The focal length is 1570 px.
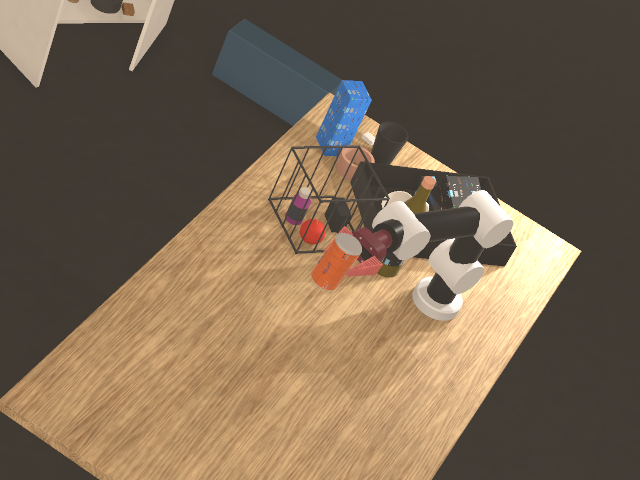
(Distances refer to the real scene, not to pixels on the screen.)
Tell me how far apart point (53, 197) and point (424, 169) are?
4.833ft

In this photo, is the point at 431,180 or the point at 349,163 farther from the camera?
the point at 349,163

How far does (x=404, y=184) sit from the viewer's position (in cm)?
416.9

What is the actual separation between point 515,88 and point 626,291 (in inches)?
44.49

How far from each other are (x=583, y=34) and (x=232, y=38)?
77.74 inches

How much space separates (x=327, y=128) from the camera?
13.623 ft

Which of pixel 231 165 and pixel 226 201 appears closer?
pixel 226 201

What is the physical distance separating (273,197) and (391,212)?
0.46m

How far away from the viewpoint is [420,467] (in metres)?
3.49

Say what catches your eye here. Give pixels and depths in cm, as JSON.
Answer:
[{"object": "can", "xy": [336, 261], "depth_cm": 338.2}]

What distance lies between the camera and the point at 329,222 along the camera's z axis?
396.7 centimetres

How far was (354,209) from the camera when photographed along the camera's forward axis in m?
3.97

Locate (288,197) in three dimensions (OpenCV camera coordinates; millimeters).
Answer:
(-80, -108, 3984)

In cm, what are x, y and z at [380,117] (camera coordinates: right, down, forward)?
(23.2, -46.9, 601.9)

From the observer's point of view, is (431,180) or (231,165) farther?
(231,165)

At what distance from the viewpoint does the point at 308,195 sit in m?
3.87

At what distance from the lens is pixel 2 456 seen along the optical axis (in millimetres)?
4292

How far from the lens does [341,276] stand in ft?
11.20
